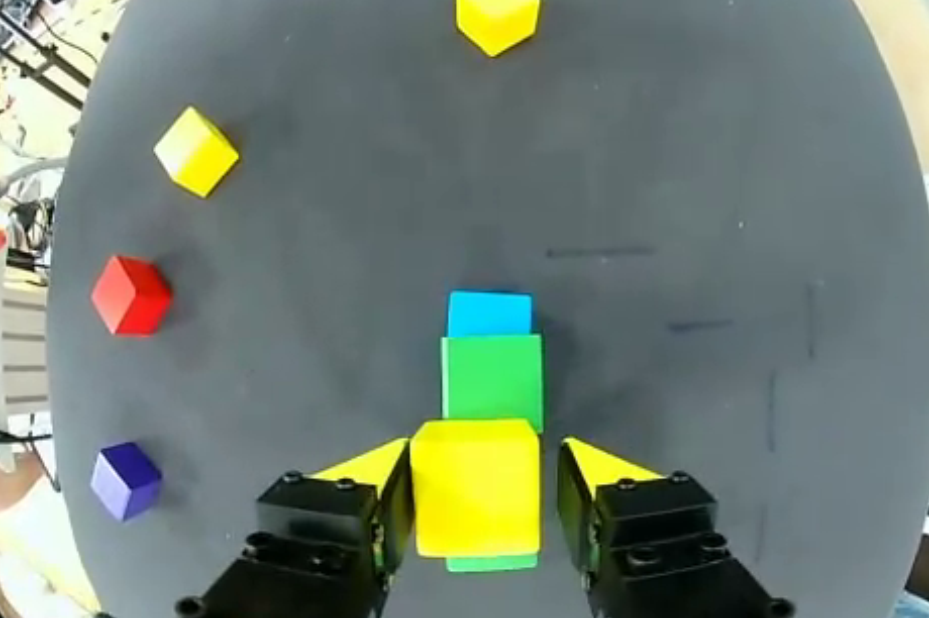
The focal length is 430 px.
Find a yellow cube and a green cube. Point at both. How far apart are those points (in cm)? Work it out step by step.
Yellow cube: at (495, 7), depth: about 17.1 cm
Green cube: at (491, 370), depth: about 12.4 cm
Difference across the image: about 15.9 cm
Depth difference = 17.1 - 12.4 = 4.7 cm
Total distance = sqrt(difference across the image^2 + depth difference^2) = sqrt(15.9^2 + 4.7^2) = 16.6 cm
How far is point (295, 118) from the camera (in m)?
0.189
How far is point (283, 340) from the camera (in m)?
0.177
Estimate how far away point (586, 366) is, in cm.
18.2
